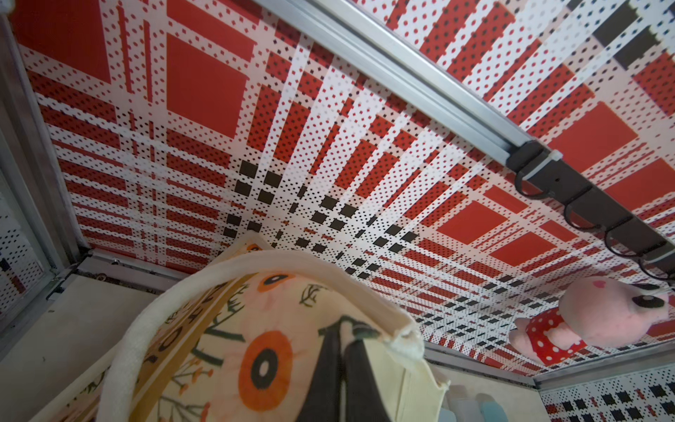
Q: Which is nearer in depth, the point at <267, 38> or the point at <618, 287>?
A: point at <267, 38>
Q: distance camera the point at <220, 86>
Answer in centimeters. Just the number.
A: 22.6
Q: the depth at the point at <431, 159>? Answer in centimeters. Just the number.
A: 27.4
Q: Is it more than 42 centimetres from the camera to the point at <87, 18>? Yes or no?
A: no
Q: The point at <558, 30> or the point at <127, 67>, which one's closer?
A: point at <558, 30>
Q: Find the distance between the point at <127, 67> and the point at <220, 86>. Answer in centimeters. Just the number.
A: 8.2
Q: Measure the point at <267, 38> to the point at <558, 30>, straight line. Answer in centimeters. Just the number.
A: 23.4
